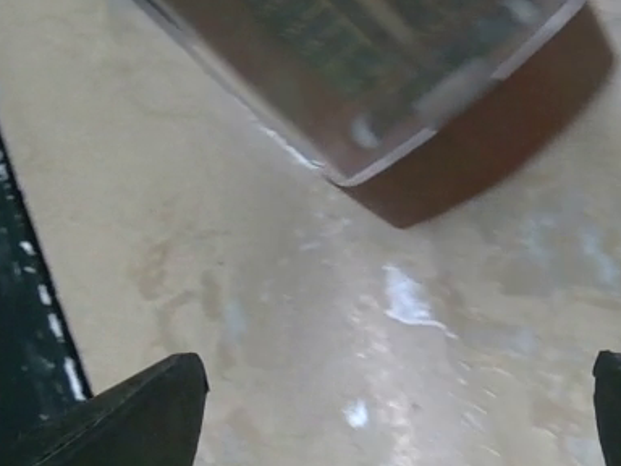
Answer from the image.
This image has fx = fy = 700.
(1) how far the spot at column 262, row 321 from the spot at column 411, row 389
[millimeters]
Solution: around 63 millimeters
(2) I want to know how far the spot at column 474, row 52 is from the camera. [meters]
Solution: around 0.158 meters
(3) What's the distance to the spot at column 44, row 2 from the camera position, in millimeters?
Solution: around 303 millimeters
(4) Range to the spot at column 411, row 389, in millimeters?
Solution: around 251 millimeters
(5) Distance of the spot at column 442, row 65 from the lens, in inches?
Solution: around 6.3 inches
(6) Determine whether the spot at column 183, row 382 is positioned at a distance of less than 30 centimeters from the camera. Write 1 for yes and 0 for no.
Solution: 1
